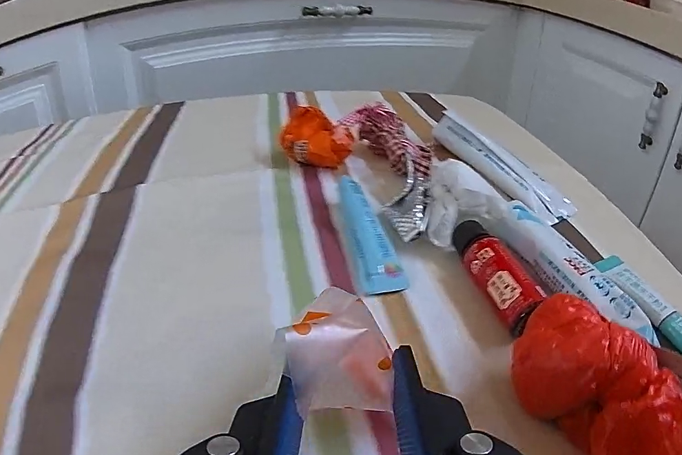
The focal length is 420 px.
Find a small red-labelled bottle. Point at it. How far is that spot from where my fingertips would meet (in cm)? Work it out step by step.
Where the fingertips would meet: at (347, 371), depth ~ 13.1 cm
Small red-labelled bottle: at (497, 271), depth ~ 18.7 cm
Ahead = object depth - fingertip depth = 18.7 - 13.1 = 5.6 cm
Right of the fingertips ~ 6.9 cm
Down from the fingertips ~ -3.0 cm
Total distance = sqrt(ahead**2 + right**2 + down**2) = sqrt(5.6**2 + 6.9**2 + (-3.0)**2) = 9.4 cm
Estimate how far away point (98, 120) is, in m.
0.410
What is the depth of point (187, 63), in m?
0.565
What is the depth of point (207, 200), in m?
0.263
